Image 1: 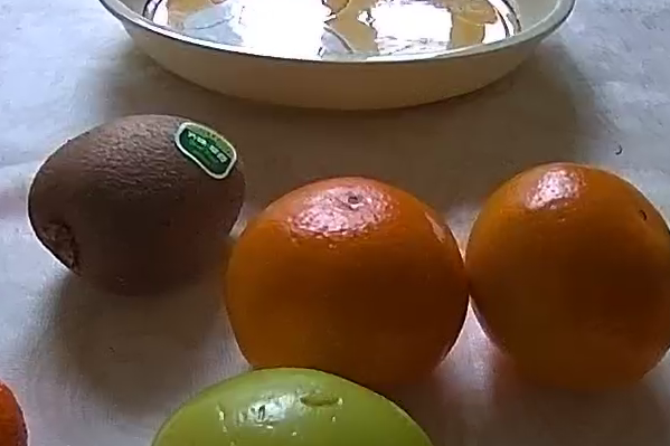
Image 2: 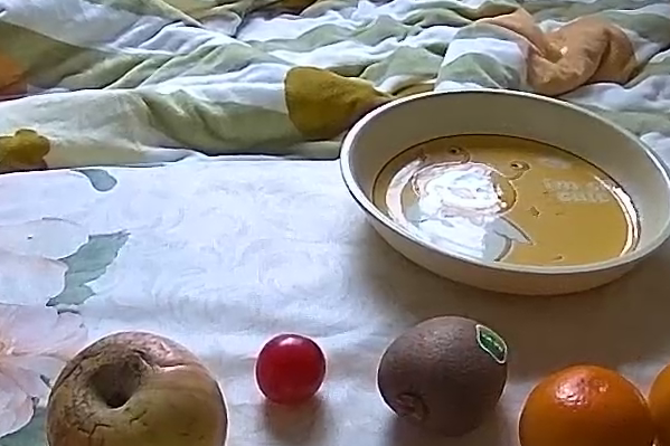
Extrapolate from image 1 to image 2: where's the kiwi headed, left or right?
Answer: Right
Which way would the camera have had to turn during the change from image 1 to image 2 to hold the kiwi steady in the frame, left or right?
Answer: Right
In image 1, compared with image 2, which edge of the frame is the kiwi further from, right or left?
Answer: Right
